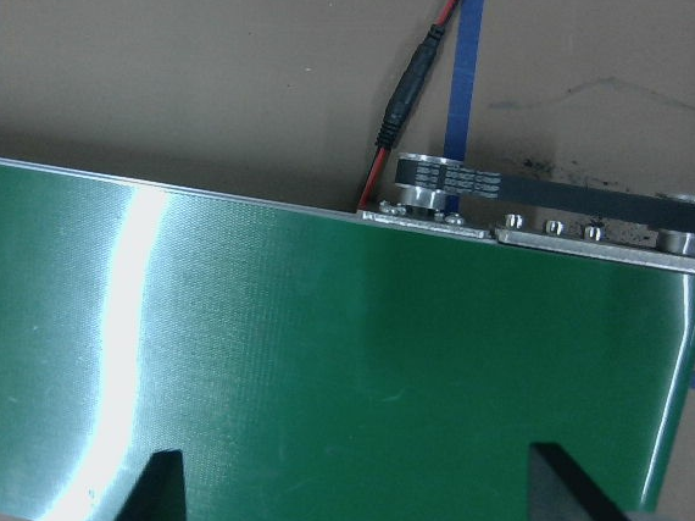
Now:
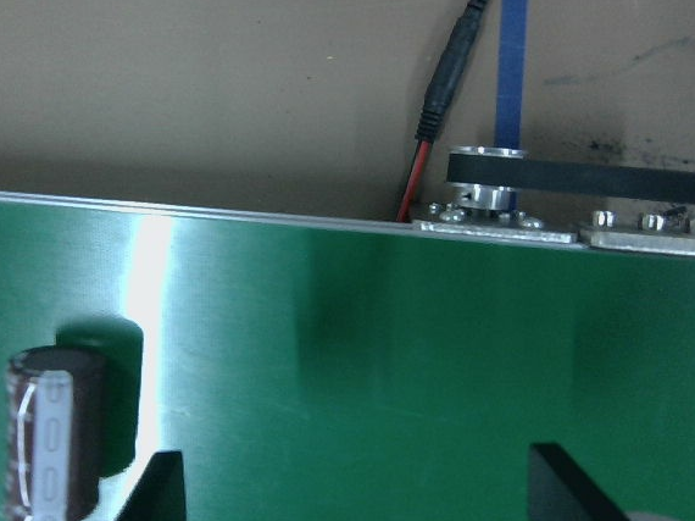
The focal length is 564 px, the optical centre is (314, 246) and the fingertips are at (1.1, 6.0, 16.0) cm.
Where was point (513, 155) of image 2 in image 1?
[450, 164]
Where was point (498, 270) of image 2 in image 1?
[424, 257]
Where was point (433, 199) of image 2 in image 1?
[385, 197]
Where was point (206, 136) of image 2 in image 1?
[196, 127]
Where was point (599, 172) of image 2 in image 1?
[521, 183]
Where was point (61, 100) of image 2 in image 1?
[71, 87]
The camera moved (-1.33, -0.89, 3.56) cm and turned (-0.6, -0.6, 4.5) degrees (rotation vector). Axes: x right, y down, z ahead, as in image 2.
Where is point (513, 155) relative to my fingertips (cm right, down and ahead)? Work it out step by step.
Match in image 1: (450, 164)
Lens distortion: small
With the camera's turn undone = (450, 164) rotated by (0.6, 0.6, -4.5) degrees = (449, 147)
Disparity in x = 449 - 513 = -64 px
Pixels from centre = 449 - 314 = 135 px
Depth = (focal length * move right - pixels from centre * move ahead) / disparity = (564 * (-1.33) - 135 * 3.56) / (-64) = (-750.12 - 480.6) / (-64) = -1230.72 / (-64) = 19.2 cm
Right of the camera = (x - centre x) * depth / focal length = (513 - 314) * 19.2 / 564 = 6.8 cm
Down from the camera = (y - centre y) * depth / focal length = (155 - 246) * 19.2 / 564 = -3.1 cm
Offset = (right, down, depth) - fingertips = (6.8, -3.1, 19.2) - (1.1, 6.0, 16.0) = (5.7, -9.1, 3.2) cm
Between the fingers? no
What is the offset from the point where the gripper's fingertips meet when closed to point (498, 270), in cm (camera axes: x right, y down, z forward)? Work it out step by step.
Match in image 1: (424, 257)
Lens distortion: small
With the camera's turn undone = (424, 257) rotated by (0.6, 0.6, -4.5) degrees = (430, 242)
Disparity in x = 430 - 498 = -68 px
Pixels from centre = 430 - 314 = 116 px
Depth = (focal length * move right - pixels from centre * move ahead) / disparity = (564 * (-1.33) - 116 * 3.56) / (-68) = (-750.12 - 412.96) / (-68) = -1163.08 / (-68) = 17.1 cm
Right of the camera = (x - centre x) * depth / focal length = (498 - 314) * 17.1 / 564 = 5.6 cm
Down from the camera = (y - centre y) * depth / focal length = (270 - 246) * 17.1 / 564 = 0.7 cm
Offset = (right, down, depth) - fingertips = (5.6, 0.7, 17.1) - (1.1, 6.0, 16.0) = (4.5, -5.3, 1.1) cm
Between the fingers? no
